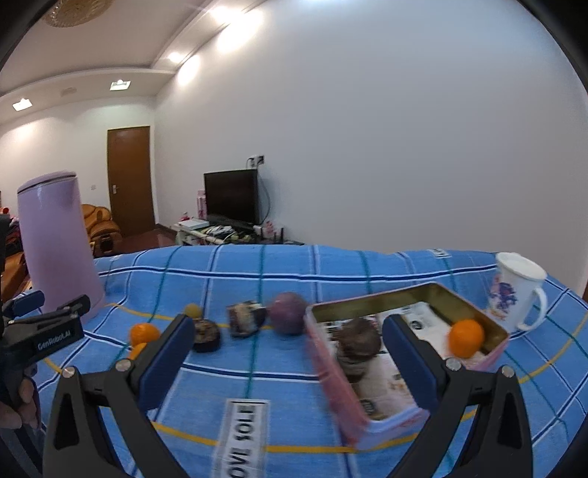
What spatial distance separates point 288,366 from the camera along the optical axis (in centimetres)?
20.3

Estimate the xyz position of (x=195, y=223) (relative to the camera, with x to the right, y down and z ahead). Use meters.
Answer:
(-1.001, -0.164, 2.167)

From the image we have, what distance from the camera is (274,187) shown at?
172.6 cm

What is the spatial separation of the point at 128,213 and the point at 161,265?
13.878 ft

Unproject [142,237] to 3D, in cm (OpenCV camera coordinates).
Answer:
(-268.9, -6.3, 341.7)

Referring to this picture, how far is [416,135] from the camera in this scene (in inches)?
39.05

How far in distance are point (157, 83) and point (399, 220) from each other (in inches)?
169.66

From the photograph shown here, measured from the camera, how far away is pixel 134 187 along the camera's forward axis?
3.414 metres

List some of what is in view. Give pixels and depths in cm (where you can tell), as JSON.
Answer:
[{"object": "kettle", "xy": [58, 246]}, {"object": "dark fruit", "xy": [359, 343], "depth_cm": 15.9}, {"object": "pink tin", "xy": [331, 373], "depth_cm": 15.4}, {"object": "white flowered mug", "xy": [516, 291]}]

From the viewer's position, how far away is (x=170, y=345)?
0.075 m

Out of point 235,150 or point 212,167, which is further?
point 212,167

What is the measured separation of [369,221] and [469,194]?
62.1 centimetres

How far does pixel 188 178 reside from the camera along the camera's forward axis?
269.0cm

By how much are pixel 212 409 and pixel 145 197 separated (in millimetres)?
4541

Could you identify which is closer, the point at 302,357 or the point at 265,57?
the point at 302,357

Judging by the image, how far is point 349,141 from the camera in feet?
4.133

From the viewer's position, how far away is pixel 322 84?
125.6cm

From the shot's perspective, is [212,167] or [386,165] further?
[212,167]
